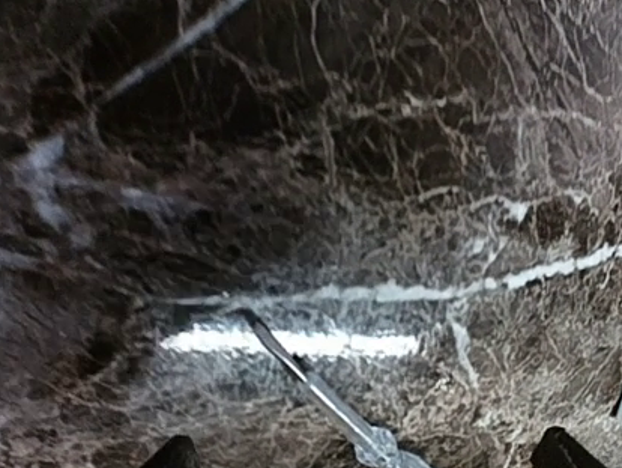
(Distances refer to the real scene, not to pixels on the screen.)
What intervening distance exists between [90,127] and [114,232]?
2.4 cm

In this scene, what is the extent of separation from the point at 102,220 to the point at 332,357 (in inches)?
2.85

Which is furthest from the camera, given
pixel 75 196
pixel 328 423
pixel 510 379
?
pixel 510 379

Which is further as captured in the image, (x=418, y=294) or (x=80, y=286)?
(x=418, y=294)

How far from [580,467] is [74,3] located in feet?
0.42

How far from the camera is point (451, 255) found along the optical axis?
5.91 inches

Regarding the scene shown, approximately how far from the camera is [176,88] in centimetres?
10.6

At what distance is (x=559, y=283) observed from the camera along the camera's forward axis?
0.584 ft

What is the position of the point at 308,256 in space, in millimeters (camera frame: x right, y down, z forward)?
(-1, 6, 131)

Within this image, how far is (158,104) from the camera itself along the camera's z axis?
0.347 ft

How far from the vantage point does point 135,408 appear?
0.12m

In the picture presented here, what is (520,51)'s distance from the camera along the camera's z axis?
14.2cm

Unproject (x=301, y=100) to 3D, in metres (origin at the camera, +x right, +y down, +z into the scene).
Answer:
(-0.002, -0.031, 0.119)

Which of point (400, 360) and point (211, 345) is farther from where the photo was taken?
point (400, 360)

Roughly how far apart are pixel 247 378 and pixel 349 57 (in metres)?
0.09

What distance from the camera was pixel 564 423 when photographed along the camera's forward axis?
21.0 cm

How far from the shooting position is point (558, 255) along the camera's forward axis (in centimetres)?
17.3

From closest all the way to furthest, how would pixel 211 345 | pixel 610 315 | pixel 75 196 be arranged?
pixel 75 196, pixel 211 345, pixel 610 315

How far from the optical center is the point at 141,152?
10.7 cm

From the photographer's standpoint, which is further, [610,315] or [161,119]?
[610,315]

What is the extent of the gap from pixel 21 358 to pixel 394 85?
11.5 cm

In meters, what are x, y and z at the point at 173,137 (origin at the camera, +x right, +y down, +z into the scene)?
(-0.030, -0.021, 0.109)

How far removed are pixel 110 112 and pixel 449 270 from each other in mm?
105
